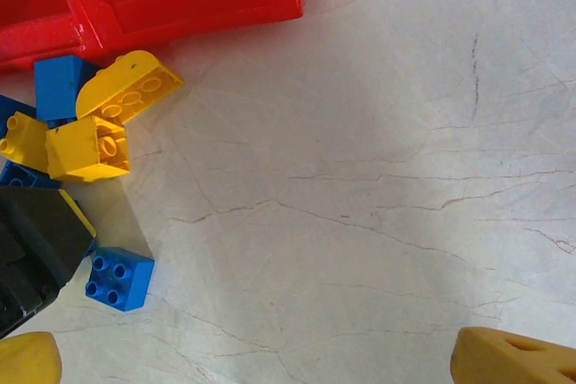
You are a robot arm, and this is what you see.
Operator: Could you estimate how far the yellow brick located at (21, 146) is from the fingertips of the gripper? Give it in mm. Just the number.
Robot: 234
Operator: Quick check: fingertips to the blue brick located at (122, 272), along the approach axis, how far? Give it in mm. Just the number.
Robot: 126
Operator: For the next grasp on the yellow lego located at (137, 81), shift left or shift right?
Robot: left
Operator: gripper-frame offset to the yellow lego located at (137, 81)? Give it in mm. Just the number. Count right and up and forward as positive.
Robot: [-68, 34, 174]
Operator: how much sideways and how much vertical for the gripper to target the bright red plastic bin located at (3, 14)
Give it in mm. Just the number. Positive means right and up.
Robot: [-187, 69]
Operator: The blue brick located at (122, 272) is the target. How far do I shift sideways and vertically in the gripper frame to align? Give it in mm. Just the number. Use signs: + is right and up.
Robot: [-78, -70]
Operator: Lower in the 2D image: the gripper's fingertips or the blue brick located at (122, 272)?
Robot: the gripper's fingertips
